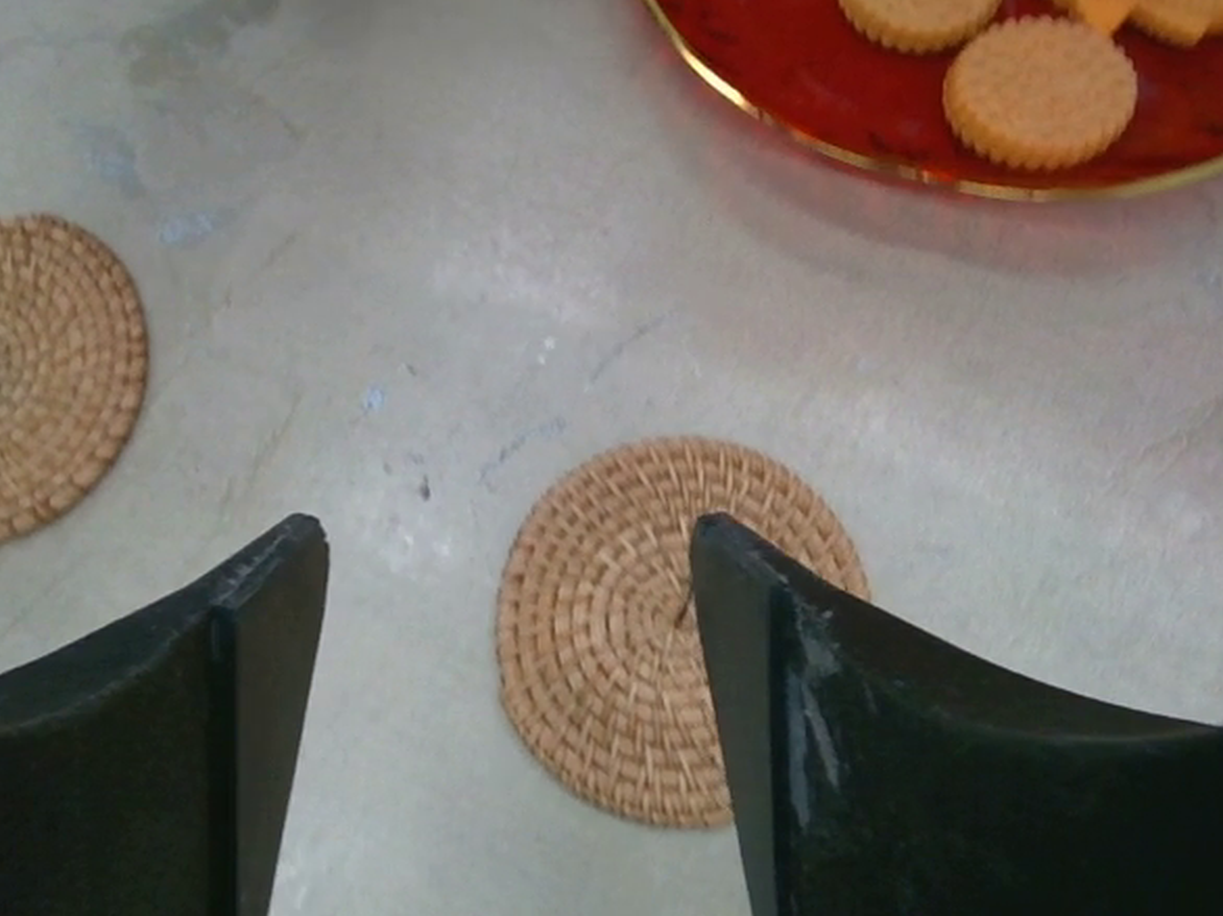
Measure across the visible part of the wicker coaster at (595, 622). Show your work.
Actual size ≈ 10.0 cm
Edges: (561, 779), (759, 455)
Size in pixels = √((759 - 561)² + (779 - 455)²) = 380 px
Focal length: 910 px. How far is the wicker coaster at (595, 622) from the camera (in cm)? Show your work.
Depth = focal length × actual size / size in pixels = 910 × 10.0 / 380 = 23.9 cm
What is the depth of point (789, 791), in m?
0.09
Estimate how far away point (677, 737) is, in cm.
23.0
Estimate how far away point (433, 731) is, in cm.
24.2
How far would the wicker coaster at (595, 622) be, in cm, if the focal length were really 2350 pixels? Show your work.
Depth = focal length × actual size / size in pixels = 2350 × 10.0 / 380 = 61.8 cm
